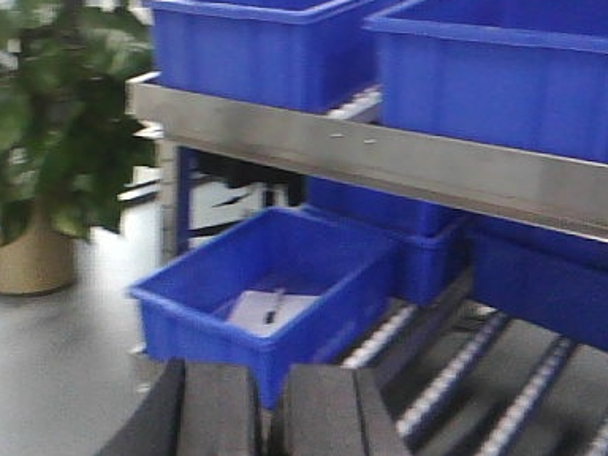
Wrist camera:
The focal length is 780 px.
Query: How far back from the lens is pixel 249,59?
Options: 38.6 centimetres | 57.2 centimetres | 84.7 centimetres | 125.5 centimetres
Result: 125.5 centimetres
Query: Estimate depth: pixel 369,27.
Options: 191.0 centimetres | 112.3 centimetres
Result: 112.3 centimetres
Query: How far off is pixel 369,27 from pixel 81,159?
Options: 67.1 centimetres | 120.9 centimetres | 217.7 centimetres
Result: 120.9 centimetres
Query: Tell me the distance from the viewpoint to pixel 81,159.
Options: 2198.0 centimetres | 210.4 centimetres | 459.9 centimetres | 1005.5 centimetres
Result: 210.4 centimetres
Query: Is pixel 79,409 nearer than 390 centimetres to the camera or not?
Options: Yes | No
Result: Yes
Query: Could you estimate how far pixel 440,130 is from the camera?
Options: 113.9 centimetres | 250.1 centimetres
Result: 113.9 centimetres
